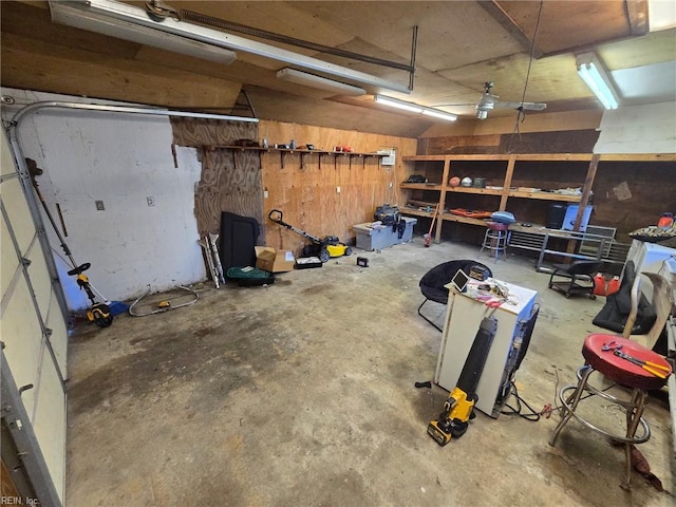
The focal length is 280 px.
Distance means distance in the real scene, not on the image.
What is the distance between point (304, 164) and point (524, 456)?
4.73 m

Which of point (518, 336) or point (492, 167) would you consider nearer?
point (518, 336)

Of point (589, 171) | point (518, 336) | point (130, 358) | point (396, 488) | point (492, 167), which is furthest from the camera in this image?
point (492, 167)

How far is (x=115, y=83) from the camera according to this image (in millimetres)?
2852

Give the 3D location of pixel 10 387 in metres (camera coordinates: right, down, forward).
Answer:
(-1.28, 0.52, 1.08)

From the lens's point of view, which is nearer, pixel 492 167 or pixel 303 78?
pixel 303 78

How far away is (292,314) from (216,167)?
236 cm

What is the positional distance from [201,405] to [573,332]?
3725mm

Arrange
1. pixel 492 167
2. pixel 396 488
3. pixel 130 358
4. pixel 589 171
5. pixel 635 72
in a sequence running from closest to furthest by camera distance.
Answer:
pixel 396 488 < pixel 130 358 < pixel 635 72 < pixel 589 171 < pixel 492 167

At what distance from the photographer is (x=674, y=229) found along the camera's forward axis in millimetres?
3209

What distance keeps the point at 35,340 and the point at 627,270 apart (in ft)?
17.6

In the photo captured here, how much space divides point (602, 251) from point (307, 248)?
4.90m

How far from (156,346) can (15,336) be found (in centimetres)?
141

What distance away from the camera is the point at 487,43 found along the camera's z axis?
238cm

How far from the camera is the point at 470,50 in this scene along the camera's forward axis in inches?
99.2

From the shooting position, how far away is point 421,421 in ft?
6.36

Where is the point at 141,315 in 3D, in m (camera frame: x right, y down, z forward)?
(-2.26, 0.71, 3.19)

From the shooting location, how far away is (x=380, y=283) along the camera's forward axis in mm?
4199

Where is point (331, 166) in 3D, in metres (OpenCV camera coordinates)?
(-0.14, -1.72, 5.47)

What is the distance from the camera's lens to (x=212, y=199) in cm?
401

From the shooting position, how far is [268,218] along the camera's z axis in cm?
473

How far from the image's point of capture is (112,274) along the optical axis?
3.35 metres
